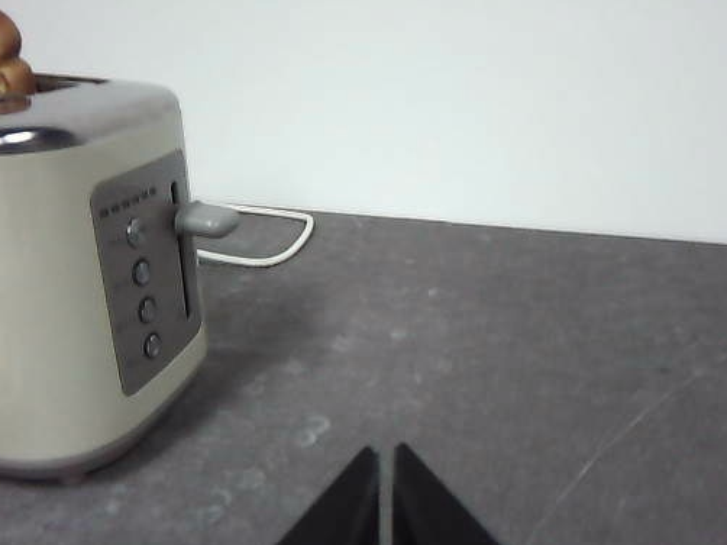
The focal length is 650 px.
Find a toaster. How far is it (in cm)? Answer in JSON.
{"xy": [57, 313], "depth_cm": 28.6}
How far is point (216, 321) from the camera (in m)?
0.501
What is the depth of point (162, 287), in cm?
34.1
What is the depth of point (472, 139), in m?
0.687
